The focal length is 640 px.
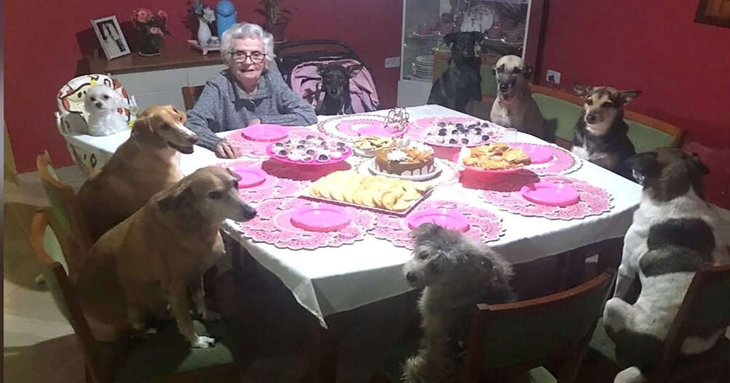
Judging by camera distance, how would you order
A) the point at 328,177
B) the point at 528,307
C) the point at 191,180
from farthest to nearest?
the point at 328,177, the point at 191,180, the point at 528,307

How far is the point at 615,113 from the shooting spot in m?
2.43

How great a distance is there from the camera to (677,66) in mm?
3150

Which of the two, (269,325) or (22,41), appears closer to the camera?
(269,325)

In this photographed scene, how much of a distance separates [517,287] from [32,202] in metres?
2.54

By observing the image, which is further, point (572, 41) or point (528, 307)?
point (572, 41)

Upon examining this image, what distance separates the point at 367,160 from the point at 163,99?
1.81 m

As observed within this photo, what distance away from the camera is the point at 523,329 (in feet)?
4.06

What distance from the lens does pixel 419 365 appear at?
1428 millimetres

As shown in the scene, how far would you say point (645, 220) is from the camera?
1.70 meters

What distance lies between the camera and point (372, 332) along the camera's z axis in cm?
232

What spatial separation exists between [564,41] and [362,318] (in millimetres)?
2300

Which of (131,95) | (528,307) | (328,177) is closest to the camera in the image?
(528,307)

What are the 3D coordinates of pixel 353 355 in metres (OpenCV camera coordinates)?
(-0.04, 0.57, 2.22)

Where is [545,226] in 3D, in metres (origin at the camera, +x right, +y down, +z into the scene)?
(0.46, 0.09, 1.64)

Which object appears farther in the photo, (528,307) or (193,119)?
(193,119)

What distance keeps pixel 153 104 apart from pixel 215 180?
2094 mm

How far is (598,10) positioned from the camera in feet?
11.8

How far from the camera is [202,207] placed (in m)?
1.53

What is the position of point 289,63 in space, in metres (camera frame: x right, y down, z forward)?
(-0.38, -0.64, 3.23)

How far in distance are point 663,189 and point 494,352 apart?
750mm

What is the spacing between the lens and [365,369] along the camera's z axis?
2.16 meters

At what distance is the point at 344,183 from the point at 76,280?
0.74 metres
